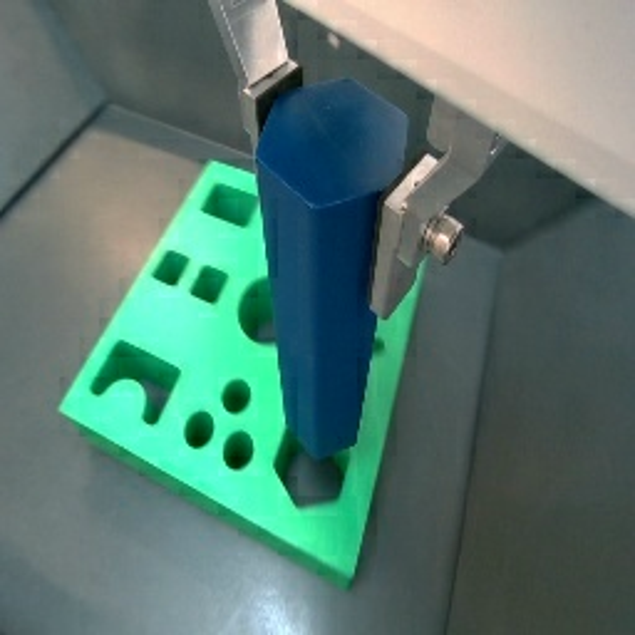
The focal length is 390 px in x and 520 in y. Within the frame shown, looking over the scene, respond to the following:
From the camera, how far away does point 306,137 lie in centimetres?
12.5

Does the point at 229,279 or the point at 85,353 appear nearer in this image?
the point at 229,279

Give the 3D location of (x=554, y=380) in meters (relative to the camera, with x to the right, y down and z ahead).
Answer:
(0.181, 0.035, 0.284)

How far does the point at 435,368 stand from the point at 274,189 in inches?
10.58

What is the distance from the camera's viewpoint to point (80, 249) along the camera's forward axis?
1.362 feet

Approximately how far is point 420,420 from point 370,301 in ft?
0.702

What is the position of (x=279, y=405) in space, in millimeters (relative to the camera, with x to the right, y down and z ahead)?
(-23, 48, 282)

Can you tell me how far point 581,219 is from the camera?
0.338m

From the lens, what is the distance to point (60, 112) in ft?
1.603

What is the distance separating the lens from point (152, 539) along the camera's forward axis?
0.943 ft

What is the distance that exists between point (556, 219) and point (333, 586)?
0.316 meters

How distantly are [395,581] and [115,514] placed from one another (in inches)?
8.42

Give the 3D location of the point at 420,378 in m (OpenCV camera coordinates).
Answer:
(0.098, 0.041, 0.346)

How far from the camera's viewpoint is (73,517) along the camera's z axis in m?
0.294

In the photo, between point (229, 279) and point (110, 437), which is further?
point (229, 279)

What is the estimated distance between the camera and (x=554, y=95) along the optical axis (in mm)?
65

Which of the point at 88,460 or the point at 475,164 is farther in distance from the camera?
the point at 88,460

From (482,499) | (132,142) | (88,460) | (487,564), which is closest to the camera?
(487,564)

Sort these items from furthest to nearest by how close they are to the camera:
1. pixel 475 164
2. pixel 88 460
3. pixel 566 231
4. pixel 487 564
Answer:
pixel 566 231, pixel 88 460, pixel 487 564, pixel 475 164

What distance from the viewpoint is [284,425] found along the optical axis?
27.5cm

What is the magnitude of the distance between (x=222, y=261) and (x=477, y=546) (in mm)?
261

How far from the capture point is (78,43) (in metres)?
0.494

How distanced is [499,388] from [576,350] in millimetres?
60
